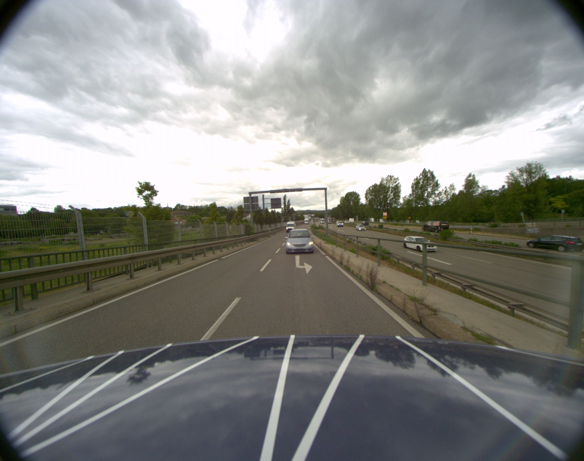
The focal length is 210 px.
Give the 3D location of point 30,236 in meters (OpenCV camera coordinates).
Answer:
(-6.15, 0.07, 4.81)

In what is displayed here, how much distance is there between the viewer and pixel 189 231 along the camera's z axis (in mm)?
11948

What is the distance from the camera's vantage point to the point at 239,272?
27.8ft

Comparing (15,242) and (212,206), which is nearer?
(15,242)

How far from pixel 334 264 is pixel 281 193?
22454mm

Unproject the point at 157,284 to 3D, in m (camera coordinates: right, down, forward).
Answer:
(-4.51, 1.71, 6.79)

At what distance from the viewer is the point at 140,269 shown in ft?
26.2

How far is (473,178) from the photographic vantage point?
5535cm

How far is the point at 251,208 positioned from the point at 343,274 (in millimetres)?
24871

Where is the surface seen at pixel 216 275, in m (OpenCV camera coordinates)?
(-2.96, 1.66, 7.89)

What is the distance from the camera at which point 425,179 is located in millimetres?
69641

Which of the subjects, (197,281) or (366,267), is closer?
(197,281)

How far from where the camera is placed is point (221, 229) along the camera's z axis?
61.5 ft

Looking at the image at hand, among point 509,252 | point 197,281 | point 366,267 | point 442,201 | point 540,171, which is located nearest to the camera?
point 197,281

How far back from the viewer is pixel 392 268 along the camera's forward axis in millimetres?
14873

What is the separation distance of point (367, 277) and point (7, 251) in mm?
8204

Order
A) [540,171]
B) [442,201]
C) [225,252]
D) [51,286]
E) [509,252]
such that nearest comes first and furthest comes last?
1. [51,286]
2. [225,252]
3. [509,252]
4. [540,171]
5. [442,201]

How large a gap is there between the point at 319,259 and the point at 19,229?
996cm

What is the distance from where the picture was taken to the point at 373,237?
1449 inches

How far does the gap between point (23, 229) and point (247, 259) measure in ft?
26.8

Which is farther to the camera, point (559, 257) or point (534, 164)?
point (534, 164)

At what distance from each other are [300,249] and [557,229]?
120 feet

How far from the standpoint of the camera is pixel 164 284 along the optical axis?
6.85m
